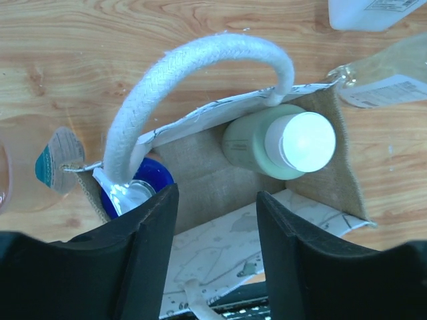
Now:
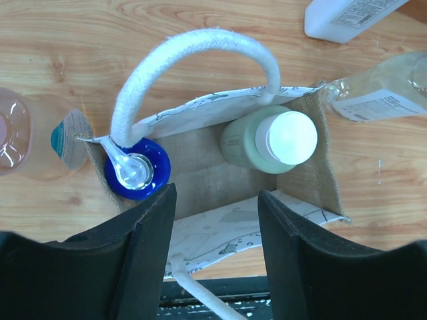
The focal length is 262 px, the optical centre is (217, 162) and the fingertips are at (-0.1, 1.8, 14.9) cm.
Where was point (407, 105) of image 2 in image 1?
[424, 90]
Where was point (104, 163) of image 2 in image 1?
[100, 192]
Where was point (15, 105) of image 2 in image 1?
out of view
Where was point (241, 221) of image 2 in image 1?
[254, 229]
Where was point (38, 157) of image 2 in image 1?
[23, 193]
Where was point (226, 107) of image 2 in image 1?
[228, 109]
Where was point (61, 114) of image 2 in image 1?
[45, 136]
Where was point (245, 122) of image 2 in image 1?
[251, 125]
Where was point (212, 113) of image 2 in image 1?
[212, 116]
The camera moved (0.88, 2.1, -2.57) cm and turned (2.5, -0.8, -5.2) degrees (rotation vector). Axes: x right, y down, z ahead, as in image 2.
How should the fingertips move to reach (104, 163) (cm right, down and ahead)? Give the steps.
In image 1: (100, 192)
Lens distortion: small
Without the rotation = (100, 192) rotated by (-2.5, 0.8, 5.2) degrees = (101, 193)
Parallax in y = 193 - 163 = 30 px
Pixels from centre = 193 - 162 = 31 px
Depth = (focal length * move down - pixels from centre * move ahead) / parallax = (262 * 2.1 - 31 * (-2.57)) / 30 = (550.2 - (-79.67)) / 30 = 629.87 / 30 = 21.0 cm
Right of the camera ~ -9.2 cm
Down from the camera ~ 0.0 cm
Offset = (right, down, depth) - fingertips = (-9.2, 0.0, 21.0) - (-0.1, 1.8, 14.9) = (-9.1, -1.8, 6.1) cm
Would closing now pinch that exact spot? no
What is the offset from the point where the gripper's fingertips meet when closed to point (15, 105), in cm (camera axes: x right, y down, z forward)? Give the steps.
In image 1: out of view, so can't triangulate
Estimated depth ~ 18.0 cm
Right of the camera ~ -14.1 cm
Down from the camera ~ -4.0 cm
Offset = (right, down, depth) - fingertips = (-14.1, -4.0, 18.0) - (-0.1, 1.8, 14.9) = (-14.0, -5.8, 3.1) cm
Would closing now pinch that exact spot? no
